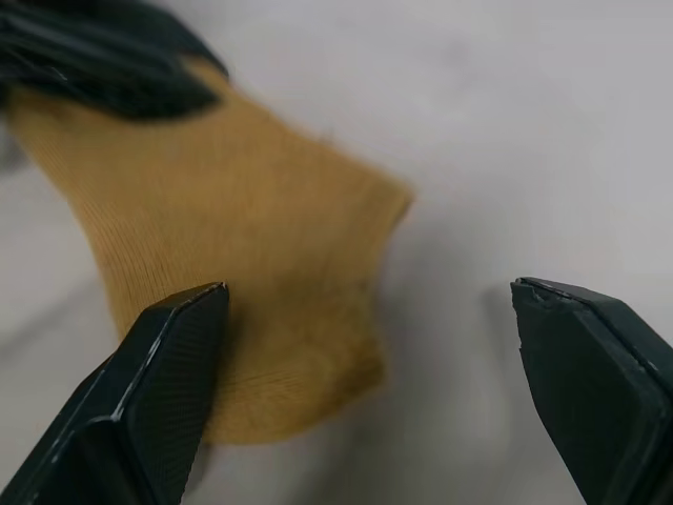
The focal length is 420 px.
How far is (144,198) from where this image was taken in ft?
0.39

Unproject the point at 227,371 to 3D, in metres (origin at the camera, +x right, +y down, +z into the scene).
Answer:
(-0.024, 0.027, 0.095)

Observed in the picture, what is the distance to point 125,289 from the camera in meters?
0.10

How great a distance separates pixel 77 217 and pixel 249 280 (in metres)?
0.05

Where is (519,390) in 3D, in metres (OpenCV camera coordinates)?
(0.048, 0.035, 0.104)

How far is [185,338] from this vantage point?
7.4 cm

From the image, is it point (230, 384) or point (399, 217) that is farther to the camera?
point (399, 217)

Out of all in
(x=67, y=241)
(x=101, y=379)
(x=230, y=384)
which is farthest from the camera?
(x=67, y=241)

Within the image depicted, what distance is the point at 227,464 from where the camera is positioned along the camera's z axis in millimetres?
92

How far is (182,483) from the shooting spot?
71 mm

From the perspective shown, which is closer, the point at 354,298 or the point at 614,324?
the point at 614,324

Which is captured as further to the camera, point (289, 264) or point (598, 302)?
point (289, 264)

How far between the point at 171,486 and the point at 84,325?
5.7 centimetres

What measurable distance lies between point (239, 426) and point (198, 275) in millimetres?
39

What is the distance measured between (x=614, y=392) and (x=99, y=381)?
0.08 metres

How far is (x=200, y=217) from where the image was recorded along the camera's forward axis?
116 mm

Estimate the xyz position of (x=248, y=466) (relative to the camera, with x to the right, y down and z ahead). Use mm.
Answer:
(-18, 48, 92)

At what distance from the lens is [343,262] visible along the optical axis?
0.12 m

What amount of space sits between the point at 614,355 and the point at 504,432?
0.04m

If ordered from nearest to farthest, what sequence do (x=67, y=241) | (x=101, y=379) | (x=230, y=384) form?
1. (x=101, y=379)
2. (x=230, y=384)
3. (x=67, y=241)

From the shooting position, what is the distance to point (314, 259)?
0.388ft

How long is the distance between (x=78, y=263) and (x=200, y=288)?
2.06 inches

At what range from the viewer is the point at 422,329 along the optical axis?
0.364 feet
